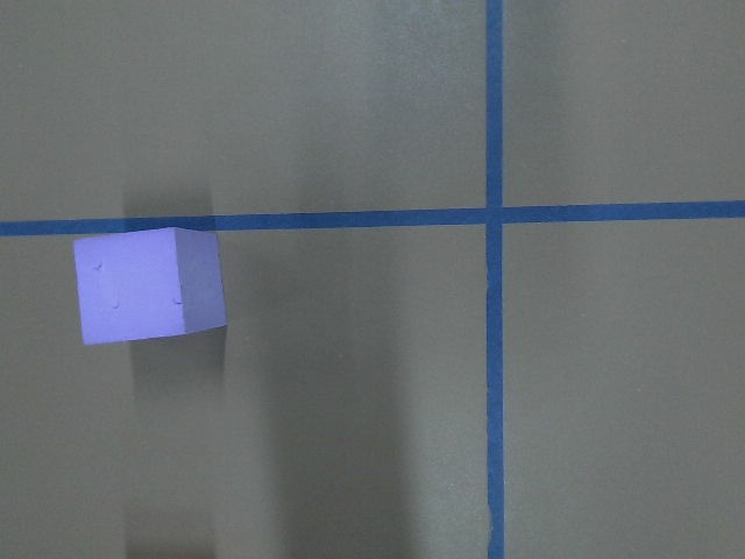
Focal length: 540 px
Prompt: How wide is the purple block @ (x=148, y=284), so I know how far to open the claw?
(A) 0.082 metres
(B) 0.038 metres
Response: (A) 0.082 metres

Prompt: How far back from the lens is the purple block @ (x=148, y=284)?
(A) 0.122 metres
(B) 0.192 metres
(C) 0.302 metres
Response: (C) 0.302 metres

